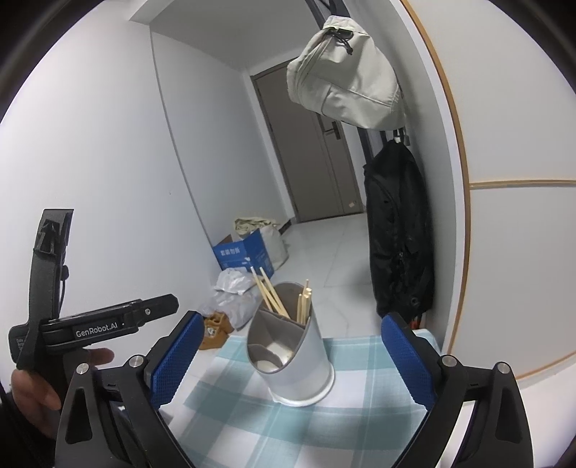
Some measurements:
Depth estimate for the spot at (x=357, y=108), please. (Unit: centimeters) 33
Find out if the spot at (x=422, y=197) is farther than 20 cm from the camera yes
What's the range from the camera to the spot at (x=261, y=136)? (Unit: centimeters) 235
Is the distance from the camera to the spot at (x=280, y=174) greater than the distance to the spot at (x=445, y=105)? yes
